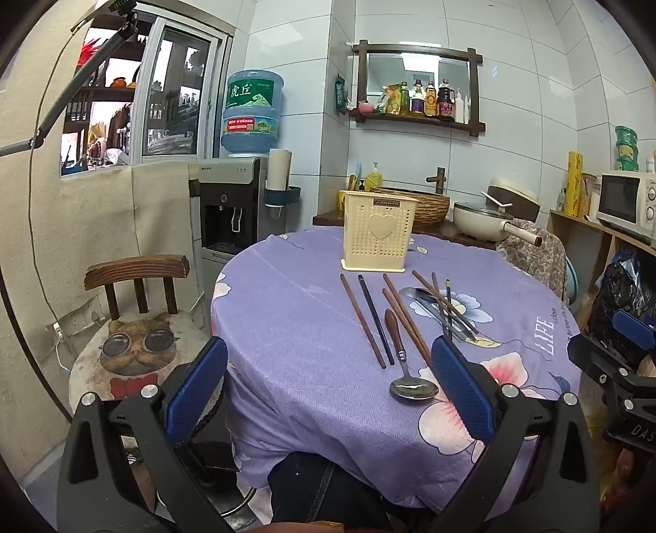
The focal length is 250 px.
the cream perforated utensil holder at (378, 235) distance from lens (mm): 486
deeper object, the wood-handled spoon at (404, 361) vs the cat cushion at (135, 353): cat cushion
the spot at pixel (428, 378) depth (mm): 232
